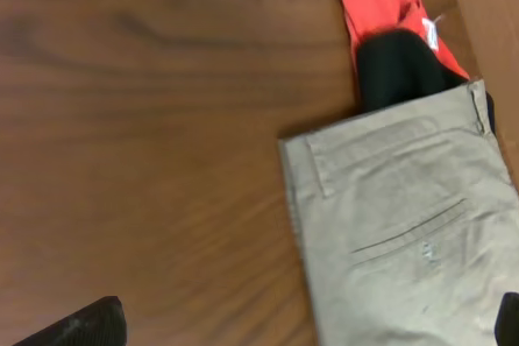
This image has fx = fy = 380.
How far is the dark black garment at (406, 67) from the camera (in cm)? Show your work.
True size ≈ 6.7 cm
Opposite edges: (396, 30), (415, 98)
Apparent size = sqrt((415 - 396)^2 + (98 - 30)^2) = 71 px
Distance = focal length * true size / apparent size = 380 * 6.7 / 71 = 35.9 cm
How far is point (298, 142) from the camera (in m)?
0.314
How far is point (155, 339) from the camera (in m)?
0.258
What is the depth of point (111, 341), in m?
0.091
